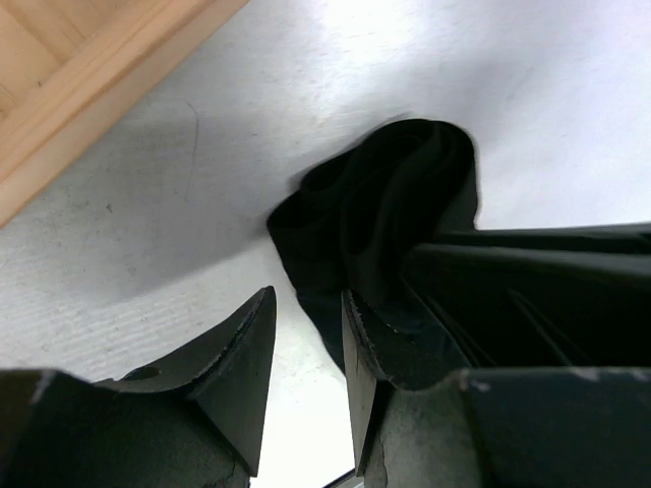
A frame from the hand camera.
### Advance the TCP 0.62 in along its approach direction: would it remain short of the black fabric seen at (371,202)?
Yep

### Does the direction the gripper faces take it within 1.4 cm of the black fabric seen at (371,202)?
Nope

